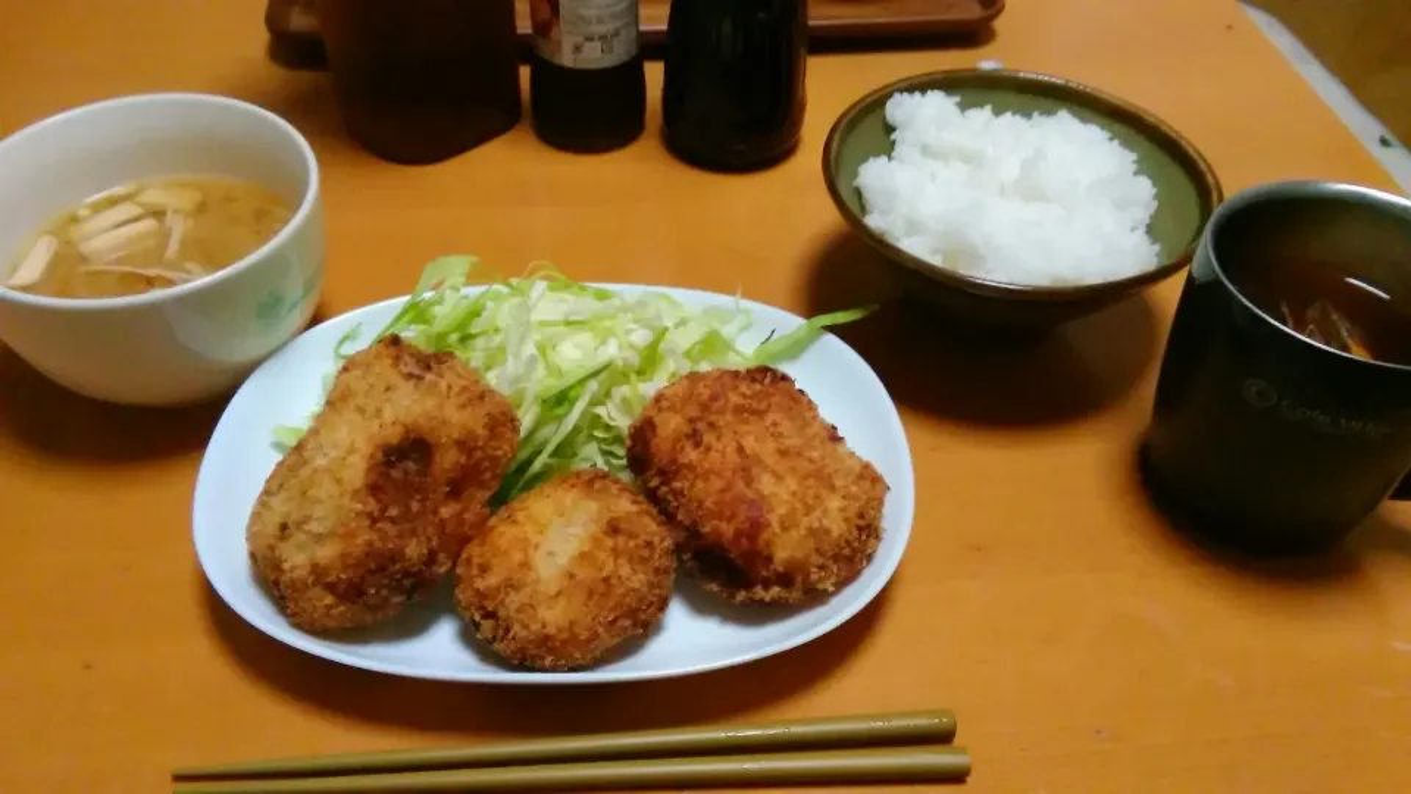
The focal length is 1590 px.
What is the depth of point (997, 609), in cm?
52.3
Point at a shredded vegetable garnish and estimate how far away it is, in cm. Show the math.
Position in the image: (571, 353)
Edges: (337, 349), (866, 313)
Apparent size = √((866 − 337)² + (349 − 313)²) = 530 px
Actual size ≈ 19.3 cm
Distance = focal length × actual size / apparent size = 1590 × 19.3 / 530 = 57.9 cm
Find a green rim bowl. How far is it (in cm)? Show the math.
Position in the image: (1029, 96)
Edges: (823, 175), (1214, 208)
Apparent size = √((1214 − 823)² + (208 − 175)²) = 392 px
Actual size ≈ 14.8 cm
Distance = focal length × actual size / apparent size = 1590 × 14.8 / 392 = 60.0 cm
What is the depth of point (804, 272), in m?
0.644
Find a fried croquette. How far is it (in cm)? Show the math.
Position in the image: (381, 488)
Edges: (287, 618), (469, 368)
Apparent size = √((469 − 287)² + (618 − 368)²) = 309 px
Actual size ≈ 9.7 cm
Distance = focal length × actual size / apparent size = 1590 × 9.7 / 309 = 49.9 cm
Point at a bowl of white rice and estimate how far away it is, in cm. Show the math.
Position in the image: (1017, 191)
Edges: (823, 165), (1205, 218)
Apparent size = √((1205 − 823)² + (218 − 165)²) = 386 px
Actual size ≈ 14.7 cm
Distance = focal length × actual size / apparent size = 1590 × 14.7 / 386 = 60.6 cm
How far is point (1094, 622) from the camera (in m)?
0.520
